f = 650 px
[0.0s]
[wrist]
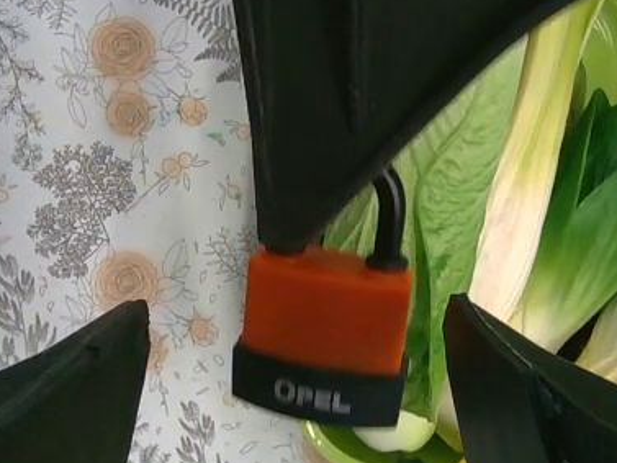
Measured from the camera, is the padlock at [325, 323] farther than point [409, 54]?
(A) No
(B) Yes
(B)
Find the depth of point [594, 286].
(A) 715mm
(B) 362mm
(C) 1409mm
(B)
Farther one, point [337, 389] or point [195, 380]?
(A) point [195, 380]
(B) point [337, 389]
(A)
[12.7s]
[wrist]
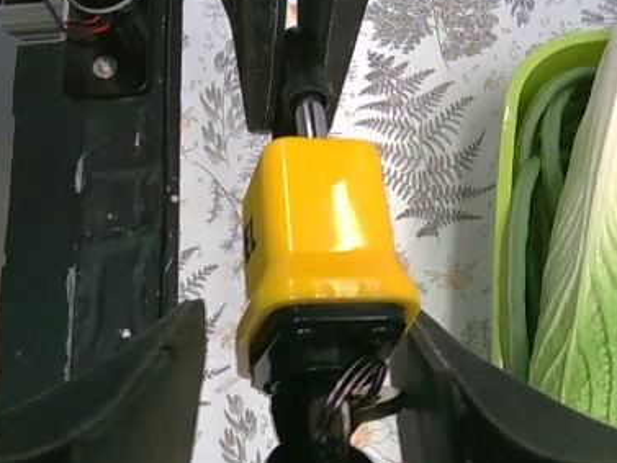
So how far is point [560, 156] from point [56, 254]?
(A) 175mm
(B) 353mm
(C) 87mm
(B)
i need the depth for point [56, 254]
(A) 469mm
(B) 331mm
(A)
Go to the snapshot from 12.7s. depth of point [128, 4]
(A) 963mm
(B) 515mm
(B)
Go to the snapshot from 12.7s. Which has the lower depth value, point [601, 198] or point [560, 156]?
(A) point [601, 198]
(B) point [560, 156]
(A)
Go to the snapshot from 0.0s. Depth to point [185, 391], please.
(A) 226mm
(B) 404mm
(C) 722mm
(B)
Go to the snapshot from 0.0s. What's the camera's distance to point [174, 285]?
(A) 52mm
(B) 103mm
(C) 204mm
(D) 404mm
(D)
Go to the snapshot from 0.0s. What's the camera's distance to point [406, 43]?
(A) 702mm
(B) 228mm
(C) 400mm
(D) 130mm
(D)
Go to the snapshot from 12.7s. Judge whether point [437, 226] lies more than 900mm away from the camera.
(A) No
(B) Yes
(A)
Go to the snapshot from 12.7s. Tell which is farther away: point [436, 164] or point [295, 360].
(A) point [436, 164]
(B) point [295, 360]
(A)
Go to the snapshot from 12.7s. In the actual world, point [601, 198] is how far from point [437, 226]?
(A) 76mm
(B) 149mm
(B)
